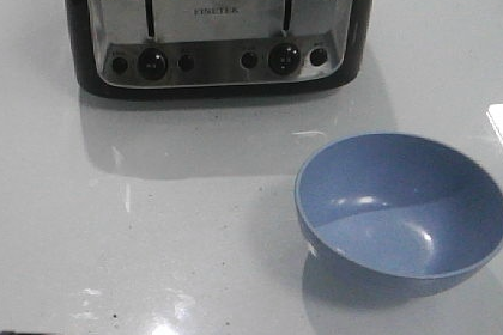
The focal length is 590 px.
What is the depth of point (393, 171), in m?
0.445
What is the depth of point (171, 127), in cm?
54.1
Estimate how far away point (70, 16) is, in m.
0.501
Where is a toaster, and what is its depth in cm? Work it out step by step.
Position in the image: (145, 38)
Edge pixels: (71, 40), (364, 40)
Apparent span = 364 - 71 = 293 px
True span ≈ 25.5 cm
Depth = focal length × true span / apparent span = 590 × 25.5 / 293 = 51.3 cm
